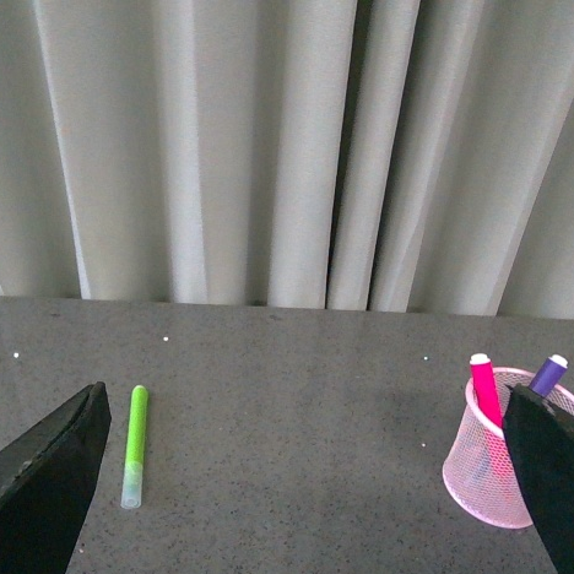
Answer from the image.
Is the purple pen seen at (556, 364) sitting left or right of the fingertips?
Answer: right
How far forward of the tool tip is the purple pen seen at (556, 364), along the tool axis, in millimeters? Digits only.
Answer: 190
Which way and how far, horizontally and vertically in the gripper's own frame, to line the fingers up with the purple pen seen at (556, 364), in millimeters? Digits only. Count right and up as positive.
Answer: [197, -136]
